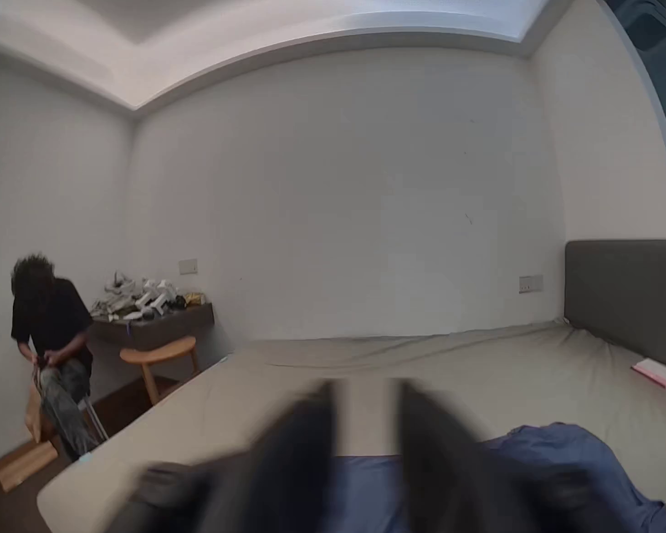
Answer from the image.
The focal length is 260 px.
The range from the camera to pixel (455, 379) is 84.0 cm.
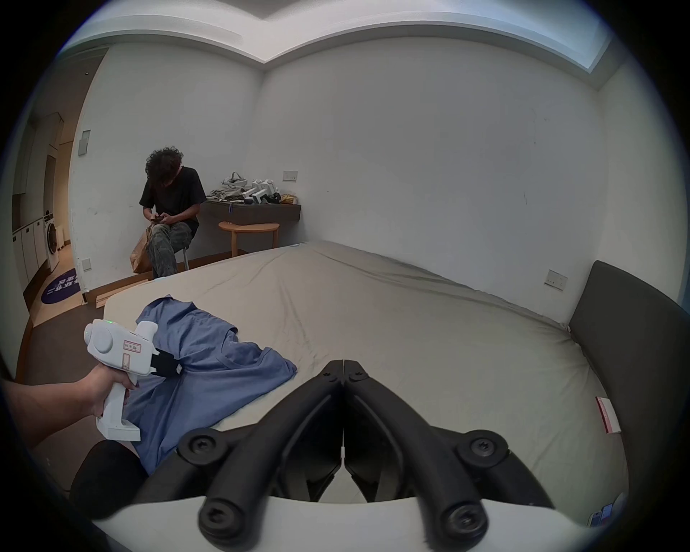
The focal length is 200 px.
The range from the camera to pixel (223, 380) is 35.4 cm.
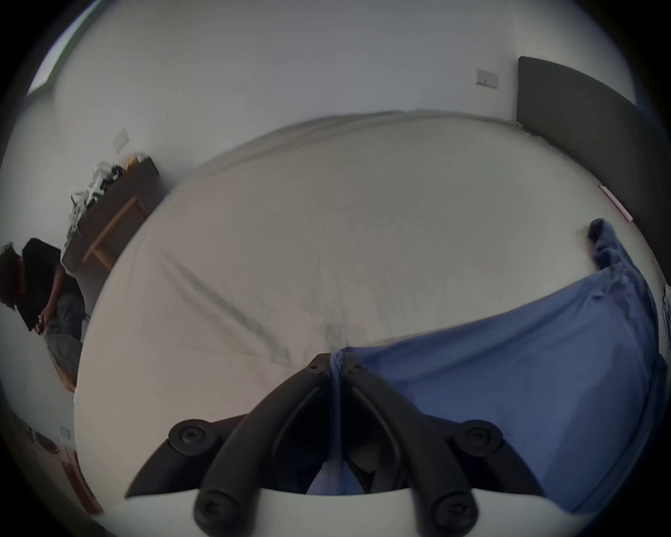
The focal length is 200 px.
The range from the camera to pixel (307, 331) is 18.2 cm.
